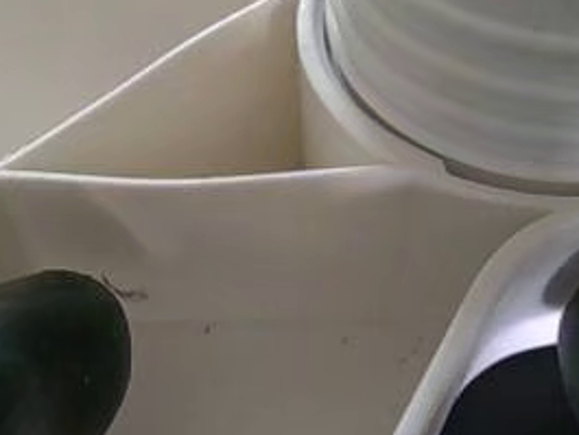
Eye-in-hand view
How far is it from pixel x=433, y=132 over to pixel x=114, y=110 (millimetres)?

About 46 millimetres, straight-line.

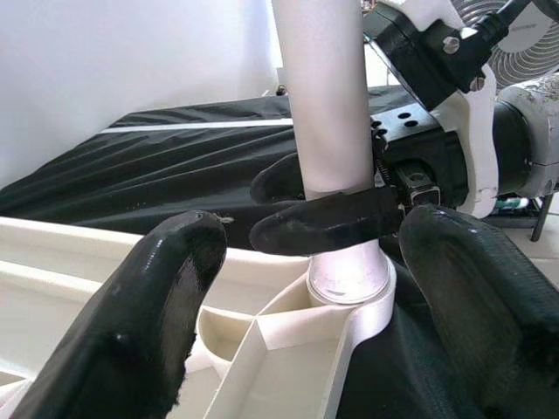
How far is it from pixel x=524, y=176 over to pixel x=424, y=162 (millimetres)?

About 57 millimetres, straight-line.

